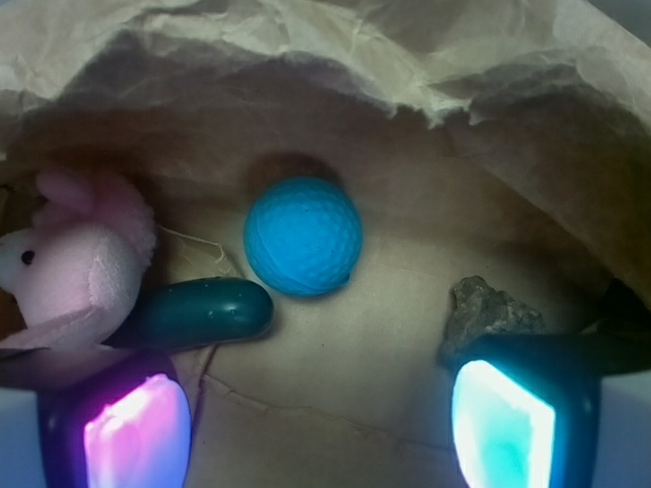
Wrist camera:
Question: From where the camera sits, does the spot at column 220, row 210 lie nearer than the spot at column 435, row 147?
A) No
B) Yes
Answer: A

Question: Range to the spot at column 376, row 441?
A) 0.132 m
B) 0.074 m
C) 0.236 m
D) 0.423 m
Answer: A

Question: Does the spot at column 240, row 160 sit beyond the 0.1 m mark from the camera?
A) Yes
B) No
Answer: A

Question: Tell me the distance from the viewpoint to the spot at column 328, row 210.
A) 0.371 m
B) 0.113 m
C) 0.205 m
Answer: B

Question: Estimate the camera's range to the spot at column 242, row 330.
A) 0.057 m
B) 0.113 m
Answer: B

Question: How far into the scene is the spot at column 313, row 122, counting from the camera?
A) 0.052 m
B) 0.112 m
C) 0.076 m
Answer: B

Question: Tell me how far it is between the spot at column 220, row 210 and the spot at column 242, row 330.
A) 0.053 m
B) 0.093 m
Answer: A

